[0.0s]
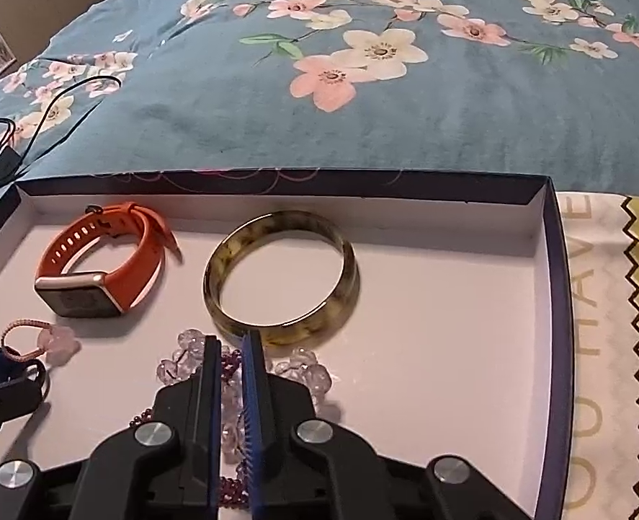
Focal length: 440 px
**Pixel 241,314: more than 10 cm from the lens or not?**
Yep

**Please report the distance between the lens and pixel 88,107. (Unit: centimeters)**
62.7

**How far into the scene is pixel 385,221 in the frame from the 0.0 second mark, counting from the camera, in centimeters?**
17.8

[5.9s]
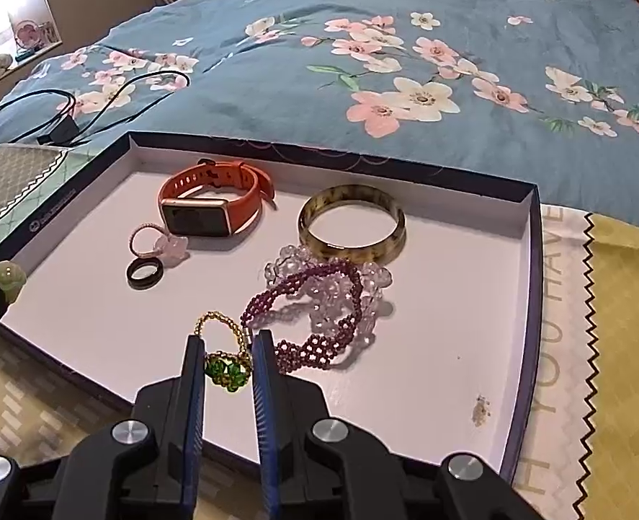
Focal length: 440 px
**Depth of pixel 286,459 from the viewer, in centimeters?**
7.7

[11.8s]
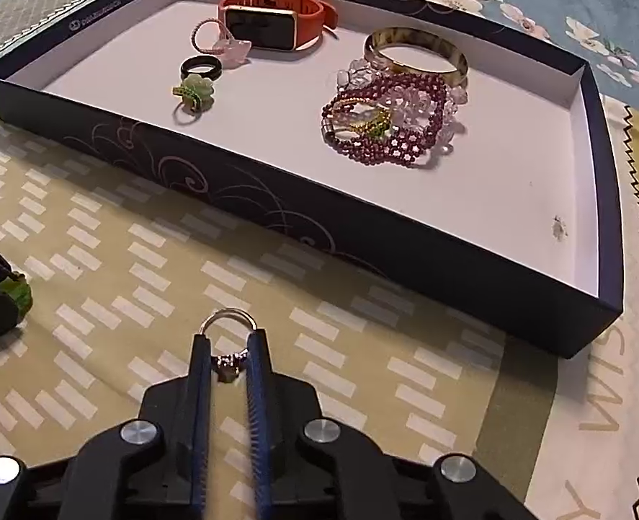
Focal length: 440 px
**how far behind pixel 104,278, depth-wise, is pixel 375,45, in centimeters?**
10.3

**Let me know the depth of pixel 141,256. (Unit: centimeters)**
14.8

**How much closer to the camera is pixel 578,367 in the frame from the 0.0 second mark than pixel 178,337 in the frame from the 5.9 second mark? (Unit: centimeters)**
8.2

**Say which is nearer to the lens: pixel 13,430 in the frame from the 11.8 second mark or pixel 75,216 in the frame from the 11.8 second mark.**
pixel 13,430 in the frame from the 11.8 second mark

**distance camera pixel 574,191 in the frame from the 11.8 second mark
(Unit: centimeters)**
19.0

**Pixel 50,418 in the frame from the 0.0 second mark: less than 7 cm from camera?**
Nope

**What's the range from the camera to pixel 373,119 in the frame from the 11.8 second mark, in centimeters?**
19.5

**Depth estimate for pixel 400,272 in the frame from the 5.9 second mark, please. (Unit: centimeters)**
23.5

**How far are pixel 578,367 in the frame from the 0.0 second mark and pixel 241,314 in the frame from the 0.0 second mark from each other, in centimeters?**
13.0

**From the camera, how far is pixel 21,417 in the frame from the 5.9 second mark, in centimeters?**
17.9

